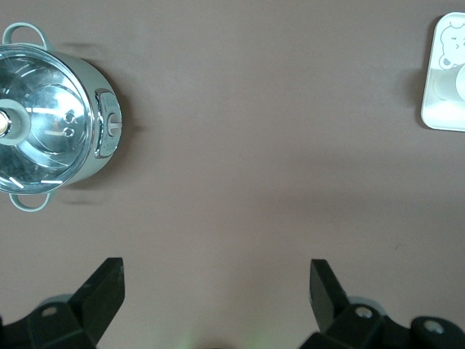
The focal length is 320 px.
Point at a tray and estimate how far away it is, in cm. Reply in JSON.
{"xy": [442, 113], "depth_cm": 61.6}
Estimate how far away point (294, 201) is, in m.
0.658
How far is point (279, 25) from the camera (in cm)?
61.0
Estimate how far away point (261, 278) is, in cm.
68.3
